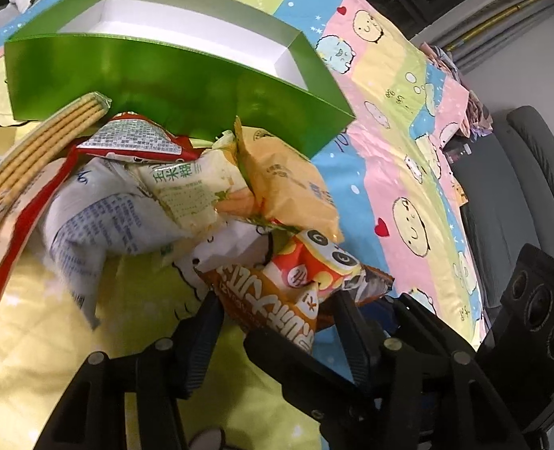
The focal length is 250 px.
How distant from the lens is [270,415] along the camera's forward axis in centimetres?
11.3

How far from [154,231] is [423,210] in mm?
413

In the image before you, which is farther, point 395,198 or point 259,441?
point 395,198

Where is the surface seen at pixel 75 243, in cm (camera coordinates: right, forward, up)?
(-7.7, 7.0, -0.6)

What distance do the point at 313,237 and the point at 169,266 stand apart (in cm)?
8.2

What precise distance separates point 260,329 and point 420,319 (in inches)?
4.46

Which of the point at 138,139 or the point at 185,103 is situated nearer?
the point at 138,139

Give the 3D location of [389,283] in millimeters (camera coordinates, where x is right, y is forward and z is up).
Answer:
(65, 128, -33)

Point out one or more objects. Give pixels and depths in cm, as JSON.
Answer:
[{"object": "white printed pouch", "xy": [93, 222], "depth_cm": 7.6}, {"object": "pastel cartoon-print sheet", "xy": [393, 166], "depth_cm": 37.0}, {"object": "pale green-and-white packet", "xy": [189, 190], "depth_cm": 12.9}, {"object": "flat yellow-orange plastic biscuit packet", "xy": [289, 182], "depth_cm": 14.0}]

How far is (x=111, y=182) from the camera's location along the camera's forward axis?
0.295 ft

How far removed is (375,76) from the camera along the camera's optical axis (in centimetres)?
50.1

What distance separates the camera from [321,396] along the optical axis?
66 millimetres

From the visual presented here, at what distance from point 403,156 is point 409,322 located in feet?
1.332

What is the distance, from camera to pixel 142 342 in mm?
101

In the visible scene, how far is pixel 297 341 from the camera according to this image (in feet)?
0.288

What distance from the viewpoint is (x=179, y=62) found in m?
0.110

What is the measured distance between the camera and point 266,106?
0.154 meters

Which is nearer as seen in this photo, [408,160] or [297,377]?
[297,377]
